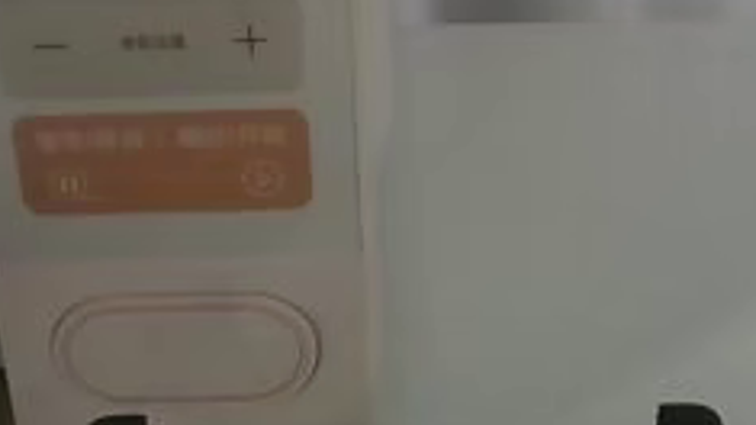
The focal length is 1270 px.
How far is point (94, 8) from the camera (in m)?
0.239
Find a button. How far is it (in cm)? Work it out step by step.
Pixel: (184, 349)
Edges: (56, 353), (316, 345)
Span in pixels = sqrt((316 - 56)^2 + (353 - 345)^2) = 260 px
Real span: about 5.6 cm
Distance from the camera = focal length * real span / span in pixels = 1270 * 5.6 / 260 = 27.4 cm
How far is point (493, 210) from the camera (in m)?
0.392
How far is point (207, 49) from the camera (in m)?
0.242
